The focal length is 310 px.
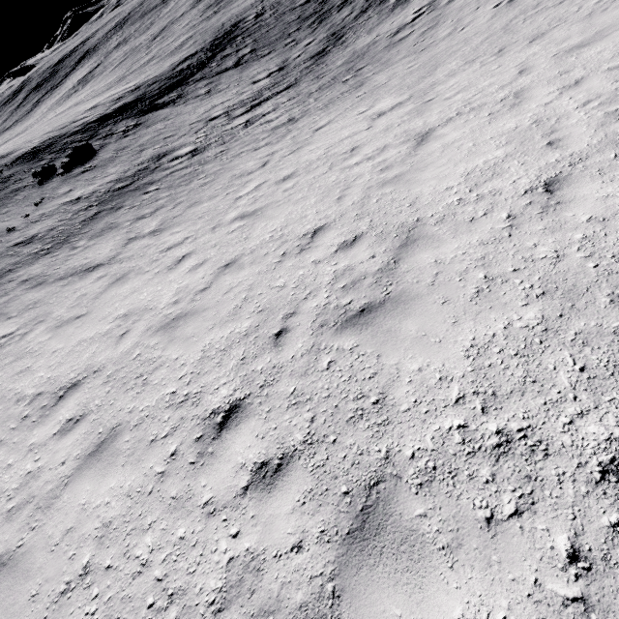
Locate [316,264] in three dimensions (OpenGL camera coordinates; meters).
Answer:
(0.14, 0.86, -5.94)

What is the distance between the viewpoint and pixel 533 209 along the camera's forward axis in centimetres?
461

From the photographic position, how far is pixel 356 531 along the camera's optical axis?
9.09 ft

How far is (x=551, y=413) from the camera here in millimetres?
2775

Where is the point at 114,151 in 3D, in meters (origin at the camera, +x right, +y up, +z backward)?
(-13.41, 10.88, -21.30)

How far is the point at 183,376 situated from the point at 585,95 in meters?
9.23

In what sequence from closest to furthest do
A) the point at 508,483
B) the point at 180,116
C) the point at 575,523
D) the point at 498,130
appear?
1. the point at 575,523
2. the point at 508,483
3. the point at 498,130
4. the point at 180,116

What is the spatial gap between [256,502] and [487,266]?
411 cm

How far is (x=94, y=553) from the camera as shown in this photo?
352 cm

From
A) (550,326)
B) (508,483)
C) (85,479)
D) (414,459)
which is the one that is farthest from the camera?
(85,479)

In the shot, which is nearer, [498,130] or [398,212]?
[398,212]

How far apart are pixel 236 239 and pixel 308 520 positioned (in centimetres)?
677

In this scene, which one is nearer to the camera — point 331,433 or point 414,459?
point 414,459

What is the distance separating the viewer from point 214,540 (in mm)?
3158

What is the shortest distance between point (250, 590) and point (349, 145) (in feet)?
34.4

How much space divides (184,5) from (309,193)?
64.8 metres

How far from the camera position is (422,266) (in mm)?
4797

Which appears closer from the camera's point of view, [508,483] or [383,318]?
[508,483]

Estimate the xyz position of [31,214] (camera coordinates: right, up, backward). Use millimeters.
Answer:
(-15414, 5281, -17156)

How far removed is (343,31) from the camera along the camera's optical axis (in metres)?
19.9

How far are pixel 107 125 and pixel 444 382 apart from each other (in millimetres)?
32778

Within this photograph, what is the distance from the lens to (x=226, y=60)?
26.0 m

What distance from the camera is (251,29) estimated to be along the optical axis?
27.8 meters
